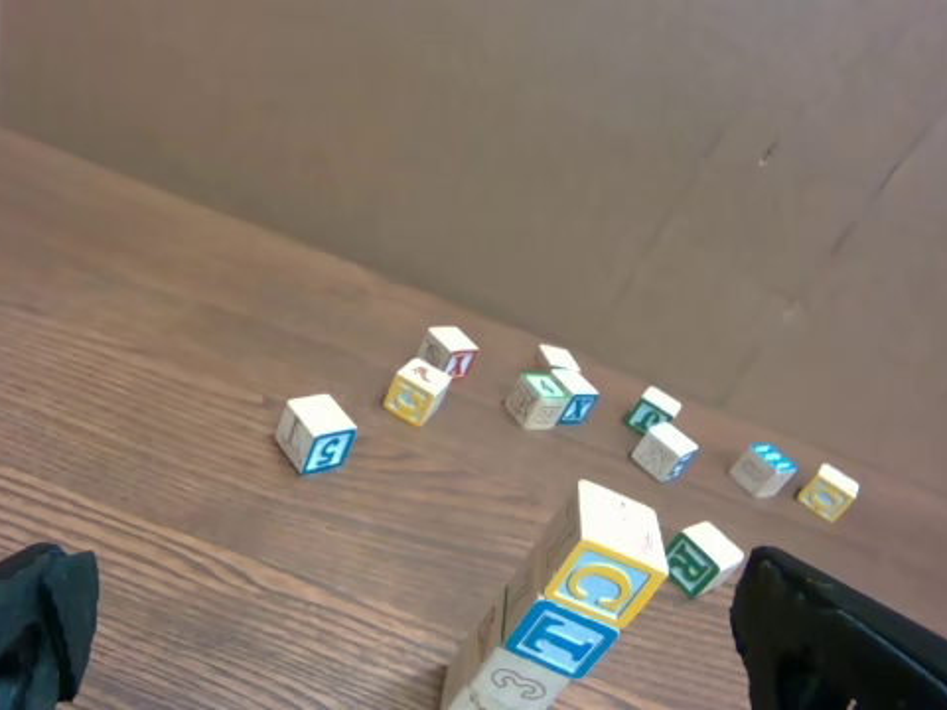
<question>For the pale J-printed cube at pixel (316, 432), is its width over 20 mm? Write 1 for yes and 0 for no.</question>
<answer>1</answer>
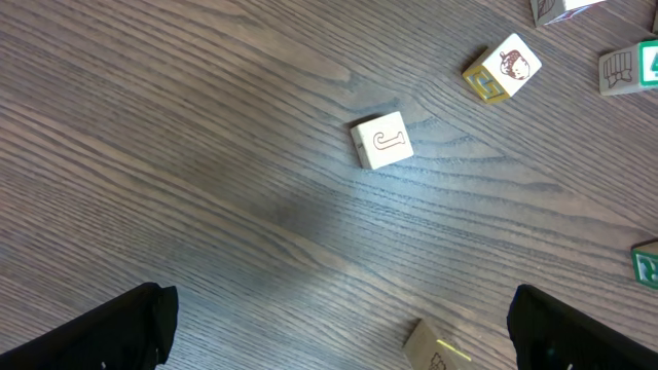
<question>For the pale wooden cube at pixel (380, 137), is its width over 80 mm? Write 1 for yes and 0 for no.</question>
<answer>0</answer>
